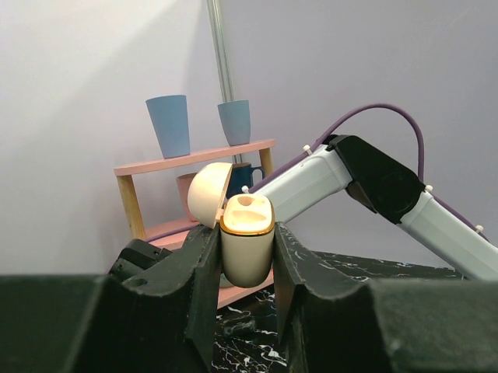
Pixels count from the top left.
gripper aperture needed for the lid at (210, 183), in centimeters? Approximately 1.5 cm
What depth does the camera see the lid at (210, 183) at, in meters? Approximately 0.126 m
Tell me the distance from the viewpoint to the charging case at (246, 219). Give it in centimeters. Approximately 12.2 cm
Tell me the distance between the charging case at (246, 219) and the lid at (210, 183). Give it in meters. Approximately 0.021 m
